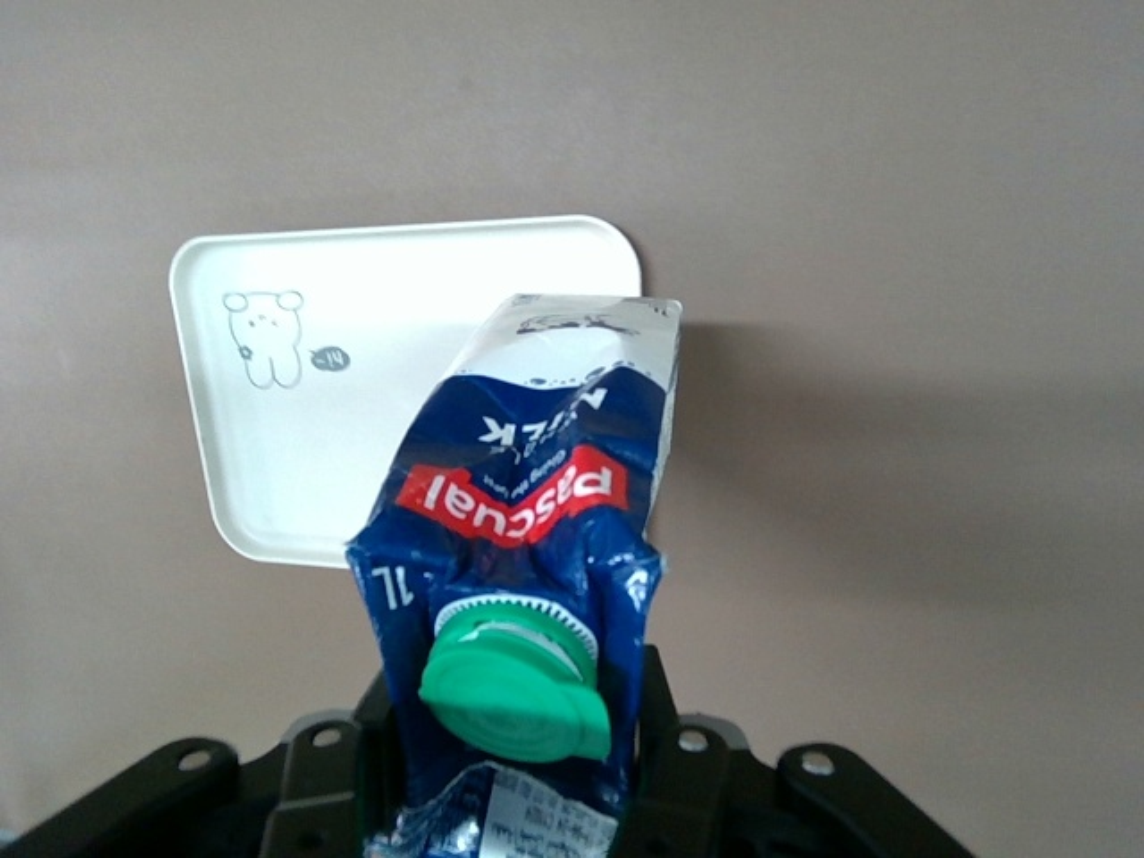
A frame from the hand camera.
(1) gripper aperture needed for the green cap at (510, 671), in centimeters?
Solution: 3.0 centimeters.
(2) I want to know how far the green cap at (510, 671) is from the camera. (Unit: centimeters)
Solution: 11.3 centimeters.
